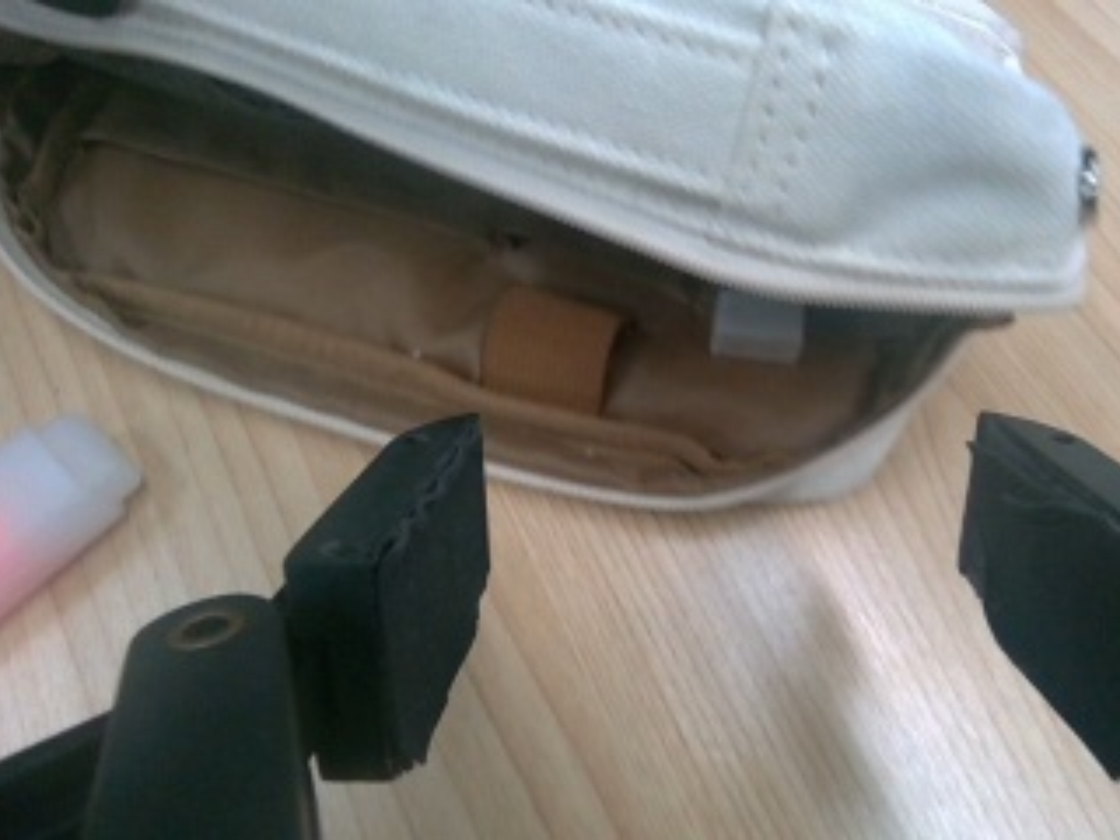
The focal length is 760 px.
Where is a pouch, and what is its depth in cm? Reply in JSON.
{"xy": [642, 225], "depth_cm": 10.9}
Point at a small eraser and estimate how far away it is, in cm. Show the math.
Position in the image: (757, 323)
Edges: (716, 322), (802, 334)
Span in pixels = √((802 − 716)² + (334 − 322)²) = 87 px
Real span ≈ 1.7 cm
Depth = focal length × real span / span in pixels = 760 × 1.7 / 87 = 14.9 cm
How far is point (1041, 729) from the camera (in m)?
0.137
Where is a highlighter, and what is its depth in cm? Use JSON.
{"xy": [15, 519], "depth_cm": 14.0}
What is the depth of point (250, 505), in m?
0.154
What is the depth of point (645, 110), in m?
0.100
